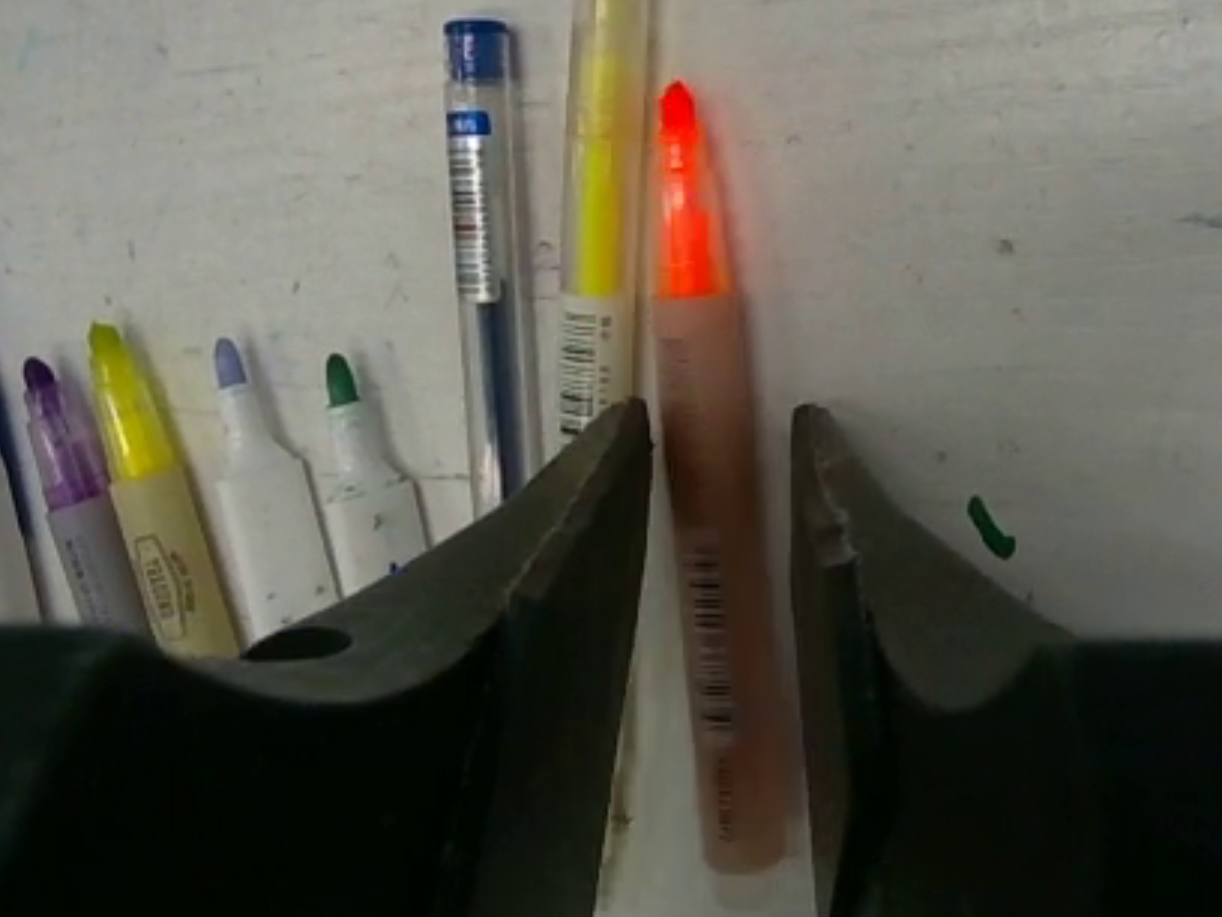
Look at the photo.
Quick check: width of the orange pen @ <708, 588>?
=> 1.2 centimetres
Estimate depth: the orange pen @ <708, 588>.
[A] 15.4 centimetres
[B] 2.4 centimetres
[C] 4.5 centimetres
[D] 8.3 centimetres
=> [A]
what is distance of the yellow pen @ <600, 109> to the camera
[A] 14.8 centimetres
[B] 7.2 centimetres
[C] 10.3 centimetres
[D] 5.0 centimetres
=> [A]
